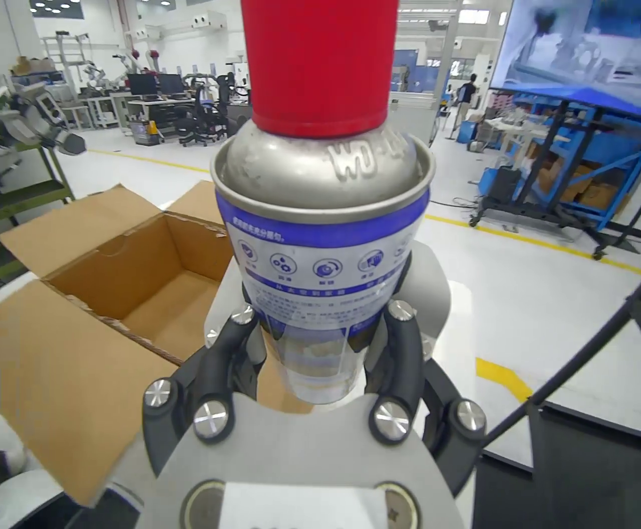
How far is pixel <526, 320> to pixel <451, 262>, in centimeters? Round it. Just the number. 55
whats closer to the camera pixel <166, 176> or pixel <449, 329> pixel <449, 329>
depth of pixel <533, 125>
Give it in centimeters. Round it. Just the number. 211
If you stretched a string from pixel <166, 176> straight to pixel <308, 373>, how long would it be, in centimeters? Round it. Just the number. 324
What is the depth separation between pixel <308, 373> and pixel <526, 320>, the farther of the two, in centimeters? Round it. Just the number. 114
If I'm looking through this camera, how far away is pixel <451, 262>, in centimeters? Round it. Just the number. 165
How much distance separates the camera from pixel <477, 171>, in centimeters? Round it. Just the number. 337
